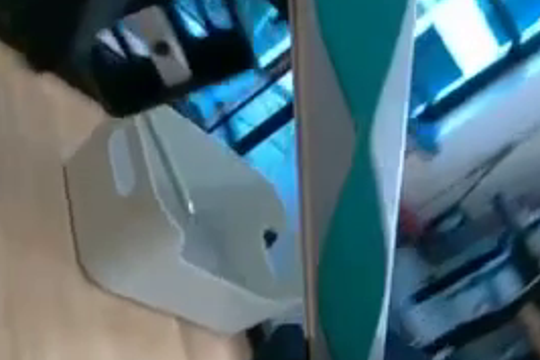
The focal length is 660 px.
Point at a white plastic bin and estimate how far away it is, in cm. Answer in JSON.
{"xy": [128, 212], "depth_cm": 42.9}
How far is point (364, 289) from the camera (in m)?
0.076
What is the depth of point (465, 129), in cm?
475.7
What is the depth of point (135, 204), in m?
0.426
